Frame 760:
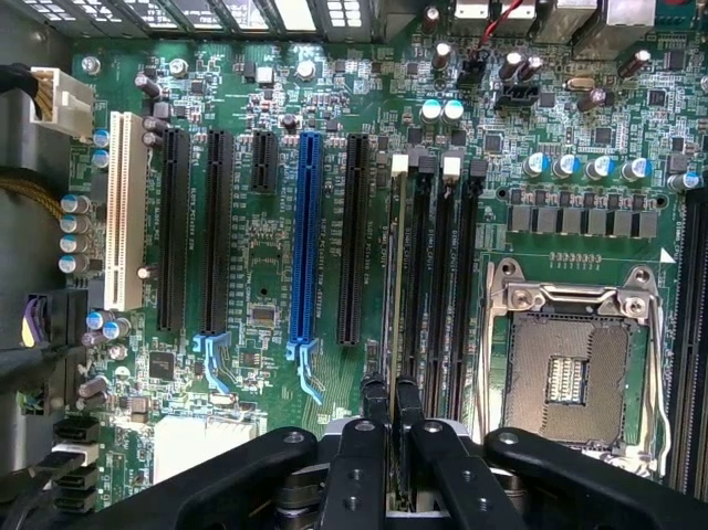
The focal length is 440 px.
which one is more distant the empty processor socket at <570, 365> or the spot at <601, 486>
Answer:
The empty processor socket at <570, 365>.
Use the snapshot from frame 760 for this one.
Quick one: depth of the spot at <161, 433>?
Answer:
19.3 cm.
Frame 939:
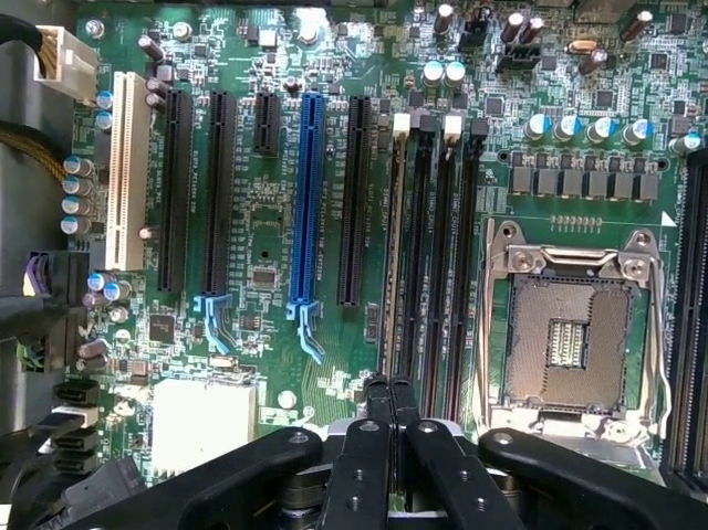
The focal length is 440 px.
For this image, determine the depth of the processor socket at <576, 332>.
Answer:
18.7 cm.
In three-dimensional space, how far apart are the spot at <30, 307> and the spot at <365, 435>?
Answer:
12.2 cm.
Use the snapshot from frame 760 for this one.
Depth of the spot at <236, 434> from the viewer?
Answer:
19.5 cm.
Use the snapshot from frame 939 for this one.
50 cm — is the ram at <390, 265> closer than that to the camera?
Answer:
Yes.
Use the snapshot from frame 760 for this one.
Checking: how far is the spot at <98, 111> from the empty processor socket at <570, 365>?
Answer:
24.1 cm.
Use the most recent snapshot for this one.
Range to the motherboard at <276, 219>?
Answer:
19.7 cm.
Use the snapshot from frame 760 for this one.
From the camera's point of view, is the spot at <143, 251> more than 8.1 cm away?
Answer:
Yes.
